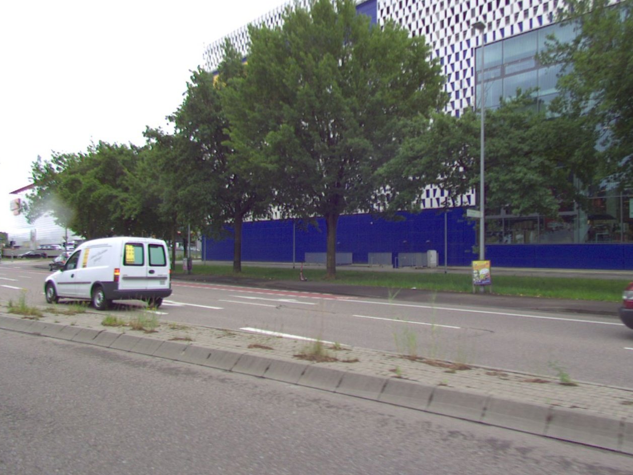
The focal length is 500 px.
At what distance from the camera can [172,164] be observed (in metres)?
34.8

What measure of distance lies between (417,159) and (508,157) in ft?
14.4

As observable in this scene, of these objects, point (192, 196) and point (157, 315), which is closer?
point (157, 315)

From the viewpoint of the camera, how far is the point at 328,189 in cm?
3054

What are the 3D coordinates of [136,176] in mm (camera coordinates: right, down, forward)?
(-16757, -5536, 47708)

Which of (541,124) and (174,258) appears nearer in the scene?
(174,258)

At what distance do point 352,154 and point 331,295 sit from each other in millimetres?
7288

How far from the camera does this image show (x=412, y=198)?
2362 cm

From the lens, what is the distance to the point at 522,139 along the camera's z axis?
2069 centimetres

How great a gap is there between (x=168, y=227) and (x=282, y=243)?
1222 centimetres

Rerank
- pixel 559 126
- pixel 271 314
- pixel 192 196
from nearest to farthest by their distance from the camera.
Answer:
pixel 271 314 → pixel 559 126 → pixel 192 196

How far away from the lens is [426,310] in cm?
1406

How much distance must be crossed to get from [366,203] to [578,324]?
1597 centimetres

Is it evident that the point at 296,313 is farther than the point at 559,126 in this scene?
No

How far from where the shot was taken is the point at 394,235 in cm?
4426

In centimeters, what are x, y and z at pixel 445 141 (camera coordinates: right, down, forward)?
(541, -391, 2079)

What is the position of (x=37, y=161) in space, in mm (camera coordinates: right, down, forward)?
(-30745, -8224, 56847)

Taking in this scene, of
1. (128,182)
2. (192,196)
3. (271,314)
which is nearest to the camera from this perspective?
(271,314)

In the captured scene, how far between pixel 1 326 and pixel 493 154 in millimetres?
17492

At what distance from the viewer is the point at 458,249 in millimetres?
39493

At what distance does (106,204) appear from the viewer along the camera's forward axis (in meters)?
46.6

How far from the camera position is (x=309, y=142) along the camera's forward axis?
28742 mm

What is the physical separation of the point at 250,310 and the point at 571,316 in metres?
8.48
